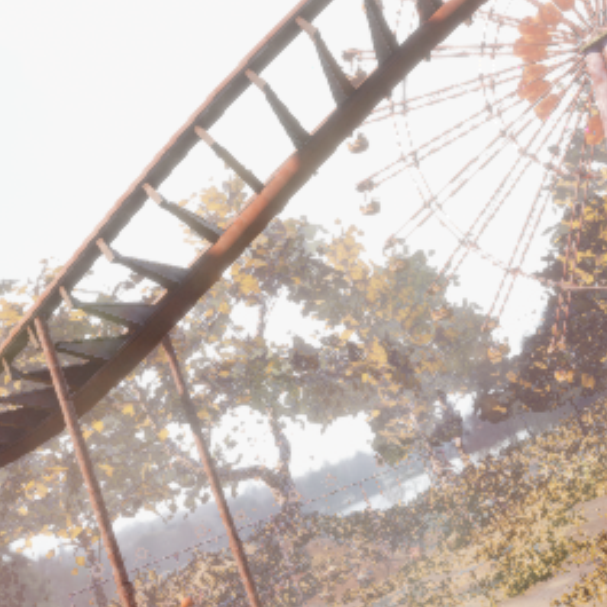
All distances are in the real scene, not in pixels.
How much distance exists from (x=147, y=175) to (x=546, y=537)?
2976 centimetres

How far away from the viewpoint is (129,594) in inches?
380

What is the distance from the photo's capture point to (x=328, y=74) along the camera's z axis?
1019 cm

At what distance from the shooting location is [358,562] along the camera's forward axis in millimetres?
49378

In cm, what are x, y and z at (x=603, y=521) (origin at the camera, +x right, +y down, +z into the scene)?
(1456, 1055, 3347)

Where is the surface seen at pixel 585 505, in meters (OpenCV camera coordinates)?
(16.05, 11.47, 39.42)

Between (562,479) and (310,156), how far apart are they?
46.2m

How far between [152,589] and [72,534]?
720 centimetres

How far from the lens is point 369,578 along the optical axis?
45.2 metres

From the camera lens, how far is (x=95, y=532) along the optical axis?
55.3m

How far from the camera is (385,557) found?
4541 centimetres

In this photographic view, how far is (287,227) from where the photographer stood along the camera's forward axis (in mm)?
62451

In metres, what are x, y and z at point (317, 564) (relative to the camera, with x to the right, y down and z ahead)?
(1.15, 18.60, 50.88)

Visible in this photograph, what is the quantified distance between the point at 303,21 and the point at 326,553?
4735 cm

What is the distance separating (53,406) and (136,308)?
2.65 metres

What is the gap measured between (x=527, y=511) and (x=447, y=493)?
114 feet

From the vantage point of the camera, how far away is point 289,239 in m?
64.4

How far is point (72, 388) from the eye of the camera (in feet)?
38.6
